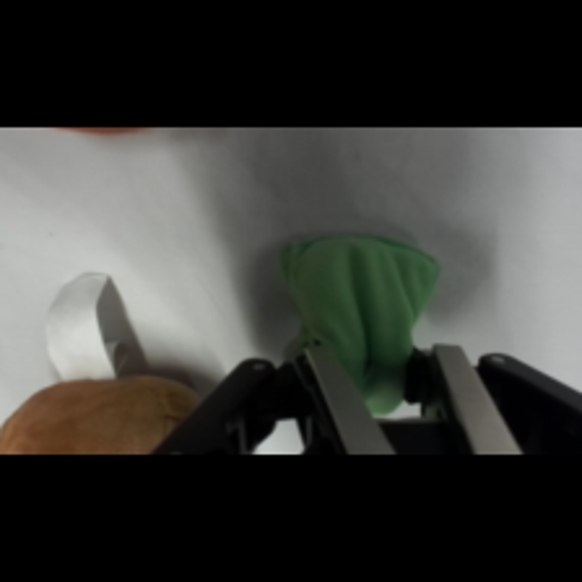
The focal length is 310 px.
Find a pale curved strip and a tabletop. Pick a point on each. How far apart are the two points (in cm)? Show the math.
Pale curved strip: pixel (87, 326), depth: about 14.1 cm
Tabletop: pixel (196, 209), depth: about 14.6 cm
Difference across the image: about 7.2 cm
Depth difference = 14.6 - 14.1 = 0.5 cm
Straight-line distance = sqrt(difference across the image^2 + depth difference^2) = sqrt(7.2^2 + 0.5^2) = 7.2 cm
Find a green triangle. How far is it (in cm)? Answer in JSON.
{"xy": [365, 313], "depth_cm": 12.8}
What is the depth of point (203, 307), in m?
0.163
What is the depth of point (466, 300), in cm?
16.2
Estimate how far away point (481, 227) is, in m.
0.149
